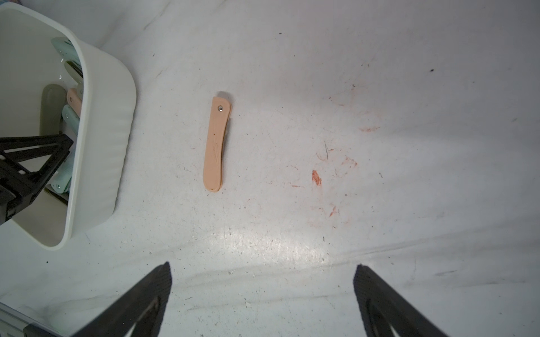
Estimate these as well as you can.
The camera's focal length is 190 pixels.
Operator: fingertip offset to the white storage box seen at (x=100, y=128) in gripper frame?
Robot: Left by 0.176 m, then up by 0.033 m, then forward by 0.136 m.
